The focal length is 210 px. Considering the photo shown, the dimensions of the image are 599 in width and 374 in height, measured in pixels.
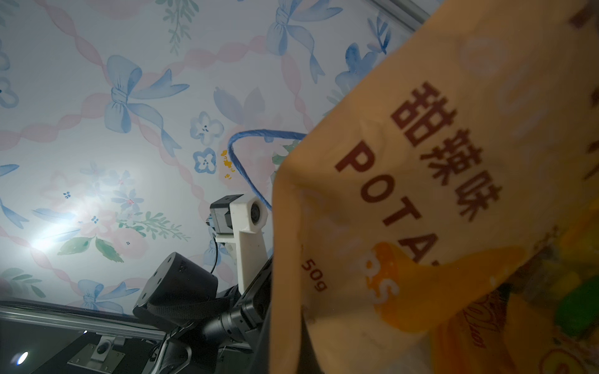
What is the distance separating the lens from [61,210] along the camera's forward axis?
488 millimetres

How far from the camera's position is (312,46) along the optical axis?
1.644 ft

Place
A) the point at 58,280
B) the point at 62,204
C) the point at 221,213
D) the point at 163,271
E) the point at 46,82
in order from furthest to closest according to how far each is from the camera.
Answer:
the point at 58,280
the point at 62,204
the point at 46,82
the point at 163,271
the point at 221,213

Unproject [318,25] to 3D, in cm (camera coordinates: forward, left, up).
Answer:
(49.0, -7.4, 35.3)

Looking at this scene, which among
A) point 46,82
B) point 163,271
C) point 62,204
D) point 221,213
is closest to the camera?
point 221,213

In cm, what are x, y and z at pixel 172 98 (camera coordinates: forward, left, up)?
(47.0, 25.4, 18.5)

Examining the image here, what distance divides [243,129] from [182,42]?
0.207 meters

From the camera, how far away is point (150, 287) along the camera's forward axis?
0.218m

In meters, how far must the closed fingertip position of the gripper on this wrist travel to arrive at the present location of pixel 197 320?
0.176

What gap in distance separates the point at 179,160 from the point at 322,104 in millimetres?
380

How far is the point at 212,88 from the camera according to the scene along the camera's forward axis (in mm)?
482

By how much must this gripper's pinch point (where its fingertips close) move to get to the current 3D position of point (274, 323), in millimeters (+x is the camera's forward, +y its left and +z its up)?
(-28, 5, 10)

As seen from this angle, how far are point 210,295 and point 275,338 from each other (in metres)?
0.194

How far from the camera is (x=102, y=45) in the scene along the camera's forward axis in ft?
1.384

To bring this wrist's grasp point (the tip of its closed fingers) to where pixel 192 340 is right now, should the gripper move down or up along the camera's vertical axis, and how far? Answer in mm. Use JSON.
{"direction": "down", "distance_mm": 112}

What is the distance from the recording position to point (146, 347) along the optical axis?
64.8 cm

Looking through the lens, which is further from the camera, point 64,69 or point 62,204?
point 62,204

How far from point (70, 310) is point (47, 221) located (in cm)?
25.7

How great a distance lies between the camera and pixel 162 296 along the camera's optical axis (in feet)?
0.663

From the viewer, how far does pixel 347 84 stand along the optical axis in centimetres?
54.3

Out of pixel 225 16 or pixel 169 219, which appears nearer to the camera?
pixel 225 16

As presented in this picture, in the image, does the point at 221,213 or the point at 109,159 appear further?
the point at 109,159

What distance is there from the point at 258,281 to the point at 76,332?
30.05 inches

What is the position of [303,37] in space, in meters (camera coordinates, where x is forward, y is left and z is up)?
(0.491, -0.039, 0.327)

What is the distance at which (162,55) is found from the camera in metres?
0.446

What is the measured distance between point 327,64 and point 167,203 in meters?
0.516

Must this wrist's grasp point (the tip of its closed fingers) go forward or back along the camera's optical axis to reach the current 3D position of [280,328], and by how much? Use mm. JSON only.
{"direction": "back", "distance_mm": 28}
